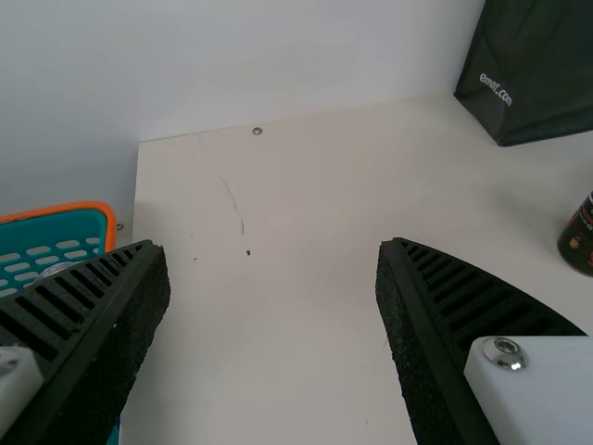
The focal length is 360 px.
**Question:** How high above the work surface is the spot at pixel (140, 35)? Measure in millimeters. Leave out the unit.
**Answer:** 143

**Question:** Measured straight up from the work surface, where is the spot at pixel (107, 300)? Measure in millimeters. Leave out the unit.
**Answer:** 252

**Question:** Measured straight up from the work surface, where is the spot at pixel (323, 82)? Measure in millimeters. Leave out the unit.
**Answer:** 49

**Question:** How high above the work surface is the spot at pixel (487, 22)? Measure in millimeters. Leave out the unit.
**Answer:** 117

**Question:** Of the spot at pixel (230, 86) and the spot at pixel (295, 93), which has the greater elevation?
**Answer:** spot at pixel (230, 86)

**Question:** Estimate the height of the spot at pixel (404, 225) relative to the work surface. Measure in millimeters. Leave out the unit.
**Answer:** 0

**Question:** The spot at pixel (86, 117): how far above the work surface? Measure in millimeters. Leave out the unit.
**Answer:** 51

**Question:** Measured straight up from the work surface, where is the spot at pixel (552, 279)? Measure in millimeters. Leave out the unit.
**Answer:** 0

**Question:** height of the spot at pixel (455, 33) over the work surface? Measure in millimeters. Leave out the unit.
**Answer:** 95

